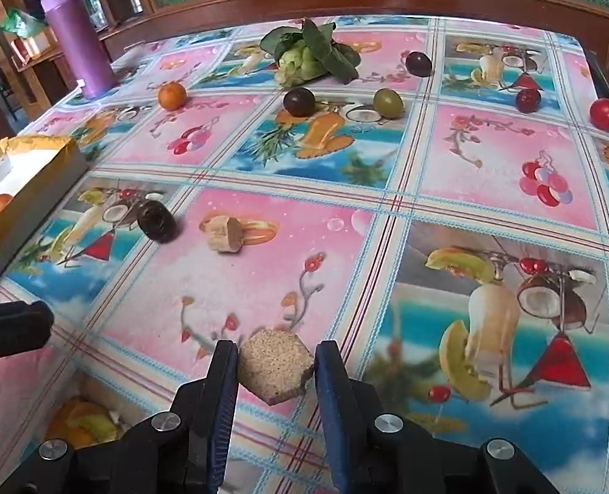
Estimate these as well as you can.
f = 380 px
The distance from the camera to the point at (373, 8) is 992 mm.
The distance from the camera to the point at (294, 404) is 148 mm.
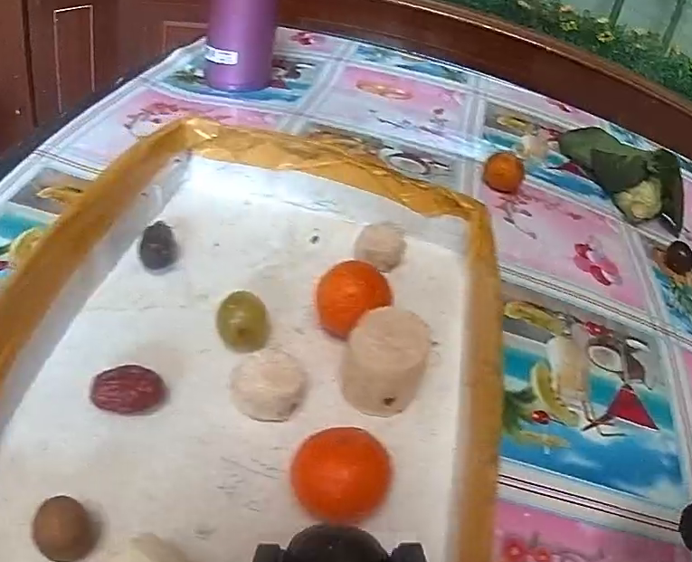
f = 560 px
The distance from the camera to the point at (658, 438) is 251 mm.
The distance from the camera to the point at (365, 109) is 490 mm.
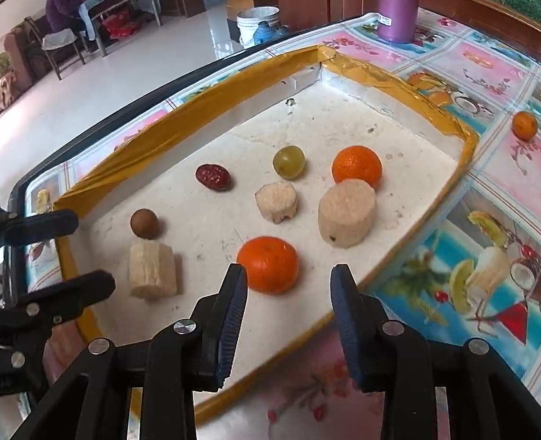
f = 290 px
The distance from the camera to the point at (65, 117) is 1936 mm.
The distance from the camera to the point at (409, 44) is 347 mm.
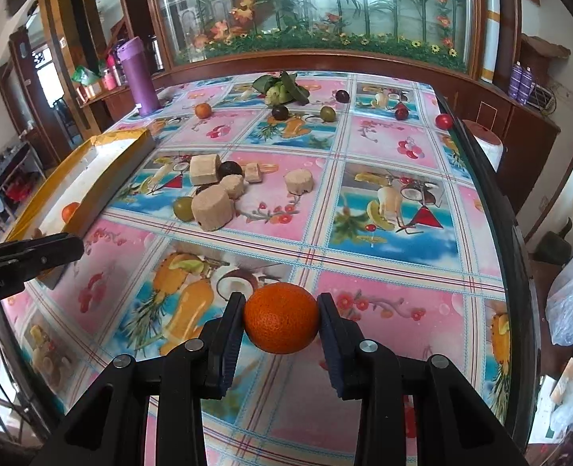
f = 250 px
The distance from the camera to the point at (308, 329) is 101 mm.
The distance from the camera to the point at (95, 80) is 1220 mm.
